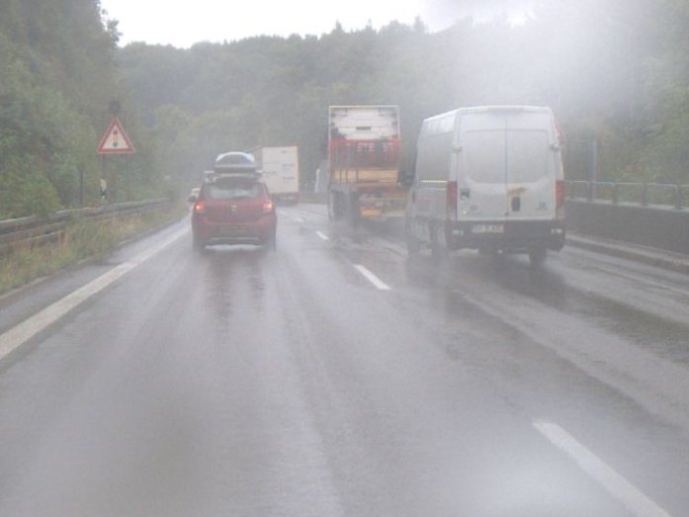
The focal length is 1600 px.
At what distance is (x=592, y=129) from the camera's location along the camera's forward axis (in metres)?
52.0

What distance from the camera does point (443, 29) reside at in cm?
5077

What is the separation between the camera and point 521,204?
25.5 meters

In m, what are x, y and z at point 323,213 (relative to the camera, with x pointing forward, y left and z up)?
(42.95, 0.56, 1.16)

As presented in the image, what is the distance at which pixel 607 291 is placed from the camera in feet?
167

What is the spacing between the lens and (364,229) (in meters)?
43.1

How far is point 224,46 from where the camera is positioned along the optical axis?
160ft

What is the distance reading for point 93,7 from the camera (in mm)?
48236

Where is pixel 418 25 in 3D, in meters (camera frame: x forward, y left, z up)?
(42.63, -1.97, 5.95)

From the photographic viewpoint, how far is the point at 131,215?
48885 millimetres

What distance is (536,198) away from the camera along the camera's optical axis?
25.6m
